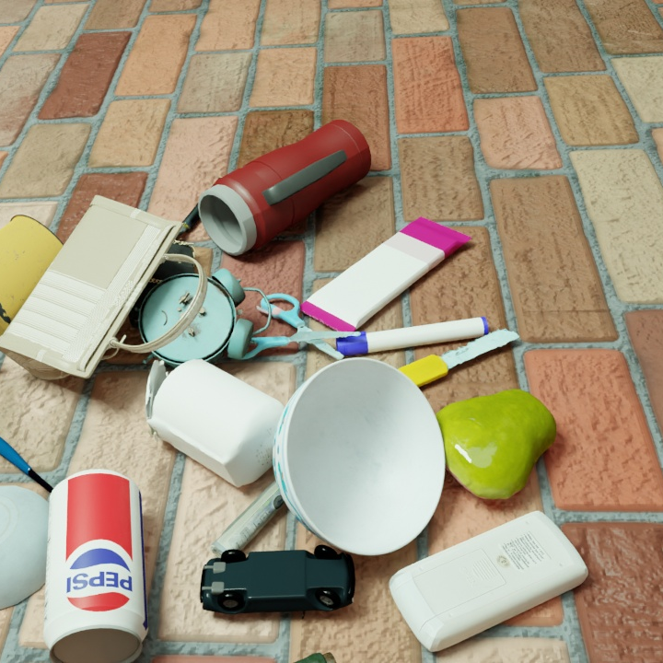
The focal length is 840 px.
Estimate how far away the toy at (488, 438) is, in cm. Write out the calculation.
Opposite edges: (440, 429), (556, 429)
Actual span across the line of sight ~ 9.4 cm
Span in pixels = 556 - 440 = 116 px
Distance from the camera = focal length * actual span / span in pixels = 840 * 9.4 / 116 = 68.1 cm
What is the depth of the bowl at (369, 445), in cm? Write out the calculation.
Opposite edges: (358, 358), (358, 554)
Actual span across the line of sight ~ 15.1 cm
Span in pixels = 554 - 358 = 196 px
Distance from the camera = focal length * actual span / span in pixels = 840 * 15.1 / 196 = 64.7 cm
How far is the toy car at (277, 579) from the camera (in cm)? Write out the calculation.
Opposite edges: (200, 582), (355, 576)
Actual span across the line of sight ~ 11.2 cm
Span in pixels = sqrt((355 - 200)**2 + (582 - 576)**2) = 155 px
Distance from the camera = focal length * actual span / span in pixels = 840 * 11.2 / 155 = 60.7 cm
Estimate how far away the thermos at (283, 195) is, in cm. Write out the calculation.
Opposite edges: (206, 231), (364, 137)
Actual span across the line of sight ~ 20.2 cm
Span in pixels = sqrt((364 - 206)**2 + (231 - 137)**2) = 184 px
Distance from the camera = focal length * actual span / span in pixels = 840 * 20.2 / 184 = 92.2 cm
